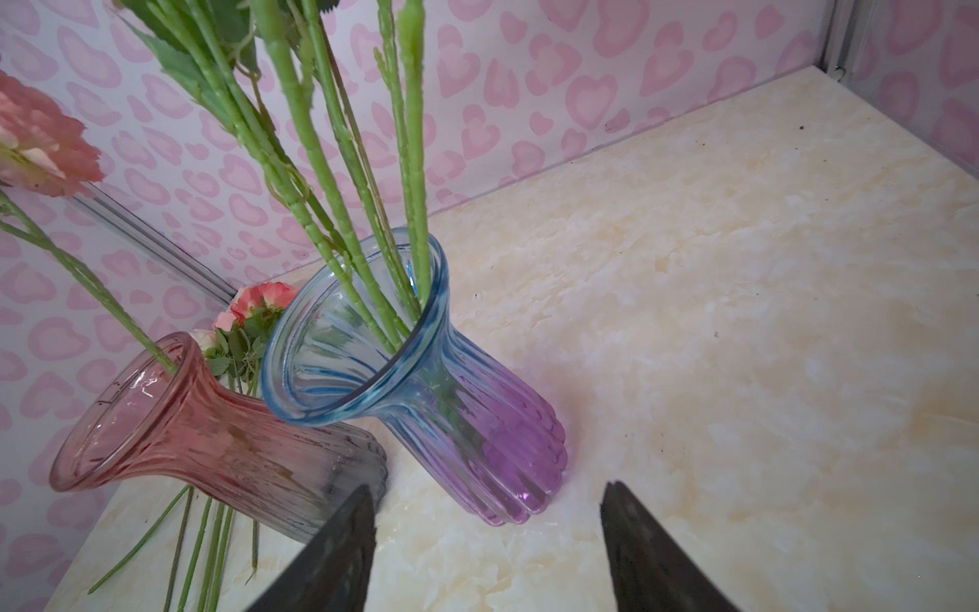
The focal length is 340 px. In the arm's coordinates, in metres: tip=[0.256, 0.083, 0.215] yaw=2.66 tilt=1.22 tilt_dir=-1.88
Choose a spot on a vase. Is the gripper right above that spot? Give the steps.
Vase: pixel (171, 426)
Going straight down, the gripper lands at: (612, 574)
Error right in the picture ≈ -0.210 m
Error up in the picture ≈ 0.062 m
Picture right, in the arm's axes = (cos(yaw), sin(yaw)) = (cos(2.66), sin(2.66)) = (-0.886, 0.463)
Picture up, in the arm's axes = (-sin(yaw), cos(yaw)) = (-0.463, -0.886)
Move = error right * picture right + error up * picture up = -0.210 * (-0.886, 0.463) + 0.062 * (-0.463, -0.886) = (0.157, -0.152) m
Target = tip + move = (0.256, 0.083) + (0.157, -0.152) = (0.413, -0.069) m
Distance to move = sqrt(0.157^2 + (-0.152)^2) = 0.219 m
Lined up (within 0.02 m)? 0.219 >= 0.02, so no
